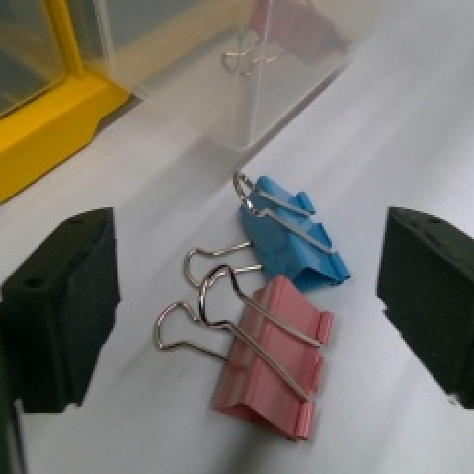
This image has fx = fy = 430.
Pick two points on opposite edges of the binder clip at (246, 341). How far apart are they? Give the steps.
Real size ≈ 5.6 cm
Edges: (165, 310), (321, 371)
Size in the image = sqrt((321 - 165)^2 + (371 - 310)^2) = 168 px
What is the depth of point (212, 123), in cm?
16.0
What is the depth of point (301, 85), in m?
0.172
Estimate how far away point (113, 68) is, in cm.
17.3
